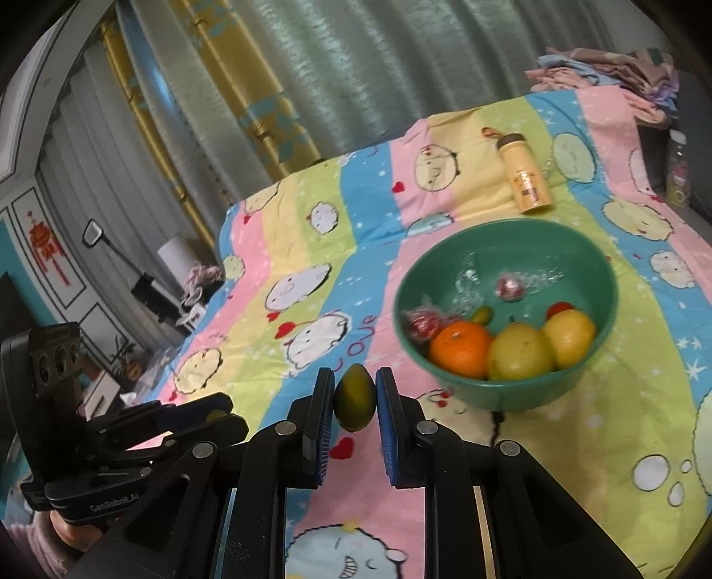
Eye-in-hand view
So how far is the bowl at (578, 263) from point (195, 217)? 1.427m
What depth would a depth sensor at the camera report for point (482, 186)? 0.449m
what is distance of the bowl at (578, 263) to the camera 0.201m
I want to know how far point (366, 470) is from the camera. 0.211m
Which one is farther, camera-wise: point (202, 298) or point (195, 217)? Point (195, 217)
